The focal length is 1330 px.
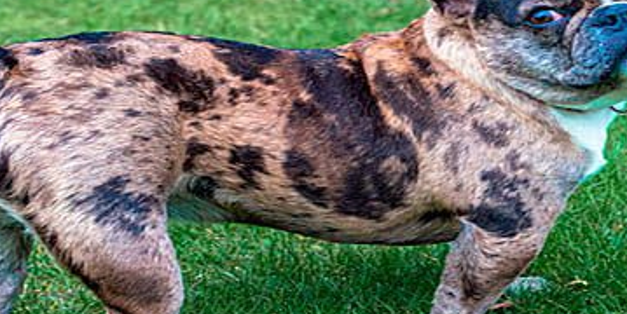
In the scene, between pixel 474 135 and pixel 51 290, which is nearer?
pixel 474 135

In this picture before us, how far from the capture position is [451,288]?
156 inches

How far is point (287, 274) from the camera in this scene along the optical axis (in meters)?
4.71

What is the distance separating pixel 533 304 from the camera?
174 inches

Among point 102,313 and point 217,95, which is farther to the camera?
point 102,313

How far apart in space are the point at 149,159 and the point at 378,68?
0.80 meters

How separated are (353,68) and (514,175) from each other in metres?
0.60

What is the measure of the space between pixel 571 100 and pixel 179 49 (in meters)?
1.15

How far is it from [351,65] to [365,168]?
14.5 inches

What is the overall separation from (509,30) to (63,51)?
1266 mm

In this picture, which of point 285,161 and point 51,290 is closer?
point 285,161

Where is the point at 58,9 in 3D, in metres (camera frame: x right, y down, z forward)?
(-1.78, -1.03, 9.28)

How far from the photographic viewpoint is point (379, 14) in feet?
28.3

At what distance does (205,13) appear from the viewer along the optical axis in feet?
29.0

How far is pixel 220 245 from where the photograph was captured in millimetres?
5033

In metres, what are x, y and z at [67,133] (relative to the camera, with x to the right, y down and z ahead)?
(-0.65, -0.06, 3.54)

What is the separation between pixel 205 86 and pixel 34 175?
56 cm

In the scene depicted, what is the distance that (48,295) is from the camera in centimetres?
464

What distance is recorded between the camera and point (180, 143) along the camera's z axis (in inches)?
146

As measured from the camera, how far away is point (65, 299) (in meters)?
4.59

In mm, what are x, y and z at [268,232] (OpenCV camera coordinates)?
(-174, 291, 5099)
